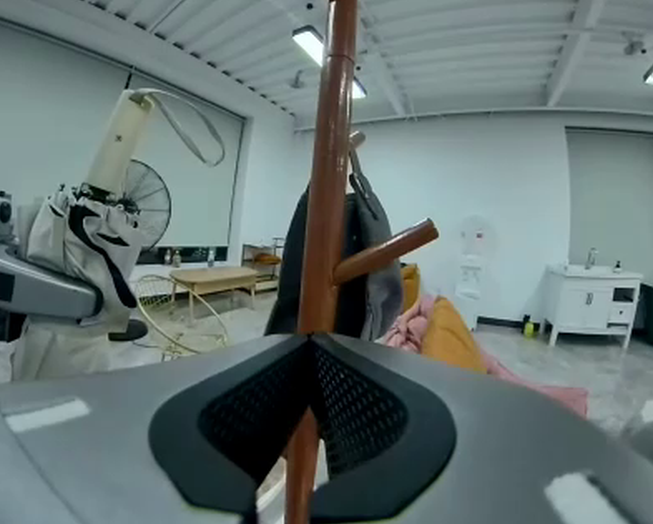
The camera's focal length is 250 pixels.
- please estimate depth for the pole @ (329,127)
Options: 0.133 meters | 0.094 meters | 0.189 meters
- 0.189 meters
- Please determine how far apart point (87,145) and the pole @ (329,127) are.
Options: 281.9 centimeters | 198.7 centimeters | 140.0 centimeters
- 281.9 centimeters
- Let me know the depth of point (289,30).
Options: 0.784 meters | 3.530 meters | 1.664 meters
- 1.664 meters
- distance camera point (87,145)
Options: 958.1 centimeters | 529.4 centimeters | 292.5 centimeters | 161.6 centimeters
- 161.6 centimeters
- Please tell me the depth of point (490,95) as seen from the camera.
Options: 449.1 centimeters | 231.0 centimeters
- 231.0 centimeters
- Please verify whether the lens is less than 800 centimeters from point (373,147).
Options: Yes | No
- Yes
